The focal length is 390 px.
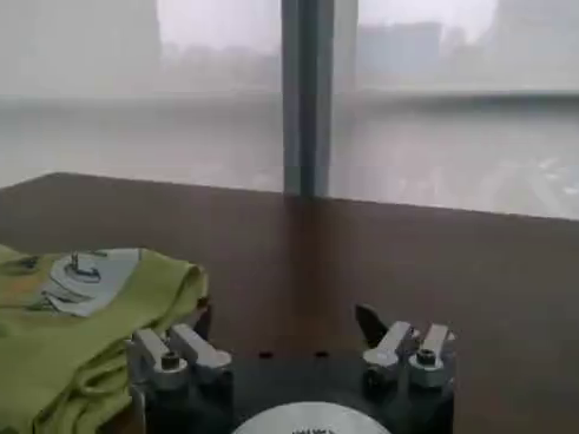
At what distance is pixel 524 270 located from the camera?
424 mm

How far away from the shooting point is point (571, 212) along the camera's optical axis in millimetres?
707

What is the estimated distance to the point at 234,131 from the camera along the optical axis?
827 mm

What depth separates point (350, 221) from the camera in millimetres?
571

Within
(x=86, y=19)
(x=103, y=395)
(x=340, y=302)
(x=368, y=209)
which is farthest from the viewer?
(x=86, y=19)

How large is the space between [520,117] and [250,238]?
51.5cm

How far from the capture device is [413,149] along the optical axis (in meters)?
0.746

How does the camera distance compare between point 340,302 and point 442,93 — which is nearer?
point 340,302

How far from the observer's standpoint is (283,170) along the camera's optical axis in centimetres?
83.1

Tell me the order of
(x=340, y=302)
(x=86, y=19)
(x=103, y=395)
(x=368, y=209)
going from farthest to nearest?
1. (x=86, y=19)
2. (x=368, y=209)
3. (x=340, y=302)
4. (x=103, y=395)

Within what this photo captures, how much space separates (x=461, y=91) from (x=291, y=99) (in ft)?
1.016

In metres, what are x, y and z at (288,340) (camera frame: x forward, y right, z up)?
(0.329, -0.002, -0.106)

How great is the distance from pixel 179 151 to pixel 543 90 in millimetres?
706

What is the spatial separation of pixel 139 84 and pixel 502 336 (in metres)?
0.828

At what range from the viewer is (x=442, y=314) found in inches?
14.04

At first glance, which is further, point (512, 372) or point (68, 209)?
point (68, 209)

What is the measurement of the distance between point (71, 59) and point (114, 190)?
38.2 cm

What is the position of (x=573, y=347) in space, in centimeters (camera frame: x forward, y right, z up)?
(31.0, 22.2, -10.2)

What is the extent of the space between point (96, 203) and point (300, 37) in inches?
19.24

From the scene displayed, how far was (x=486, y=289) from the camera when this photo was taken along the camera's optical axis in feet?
1.287

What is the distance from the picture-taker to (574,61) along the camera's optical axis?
630 mm

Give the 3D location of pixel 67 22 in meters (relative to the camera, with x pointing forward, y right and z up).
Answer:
(0.833, -0.499, 0.436)

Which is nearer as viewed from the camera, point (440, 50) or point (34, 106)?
point (440, 50)
